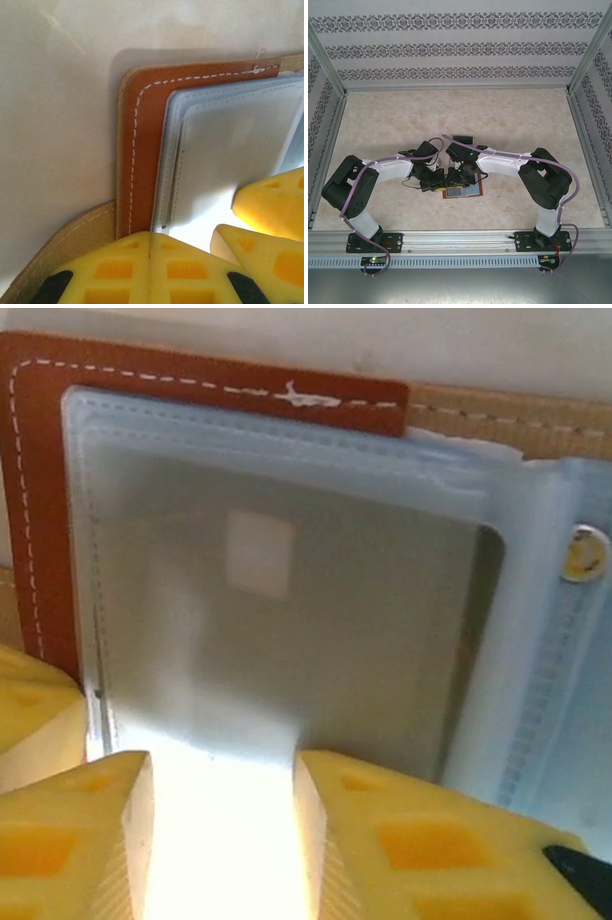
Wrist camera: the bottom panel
To line up with the round snap stud at (582, 553), the gripper must shift right.
The distance separating the grey credit card at (271, 631) from the fingertips is 2.4 cm.
In the gripper's frame, the round snap stud at (582, 553) sits relative to its pointing line, up or down, at 4.1 cm up.
